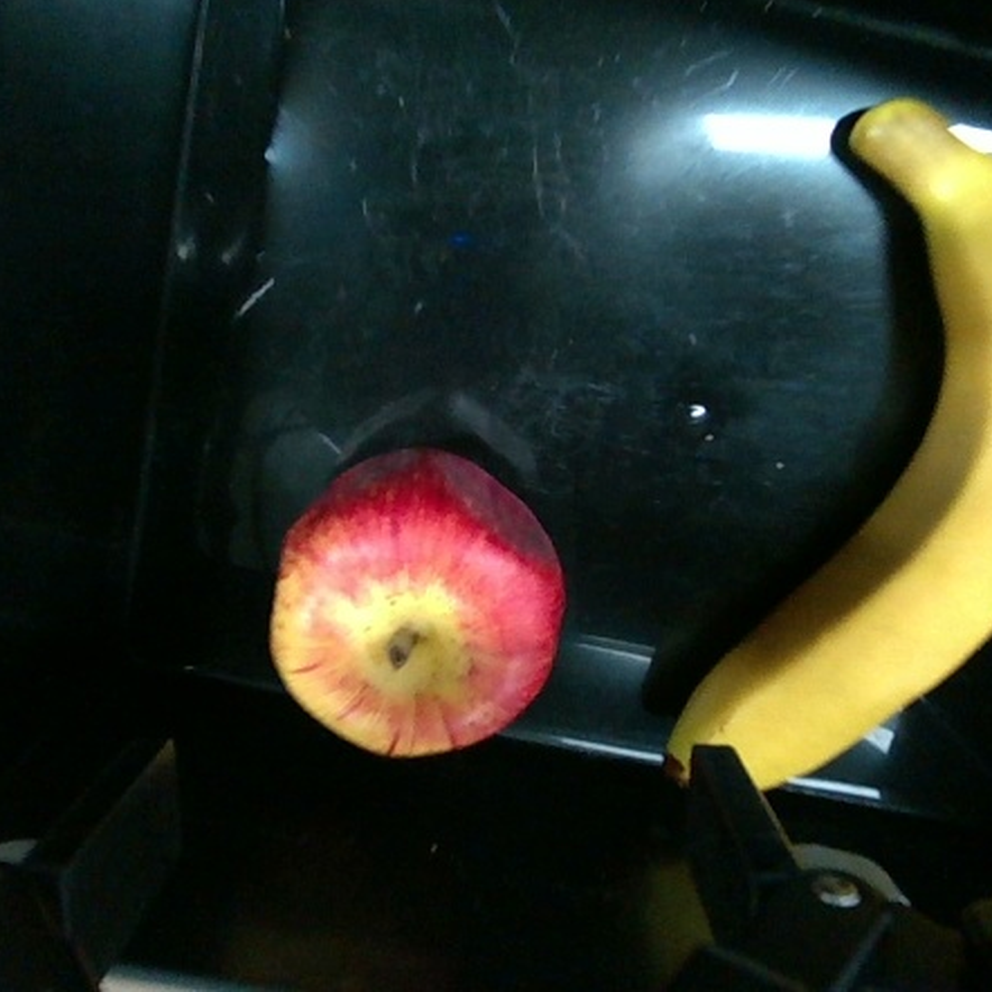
The apple at pixel (x=418, y=611) is the target. How far do I shift sideways and vertically to align? -> Left: 0.005 m / up: 0.028 m.
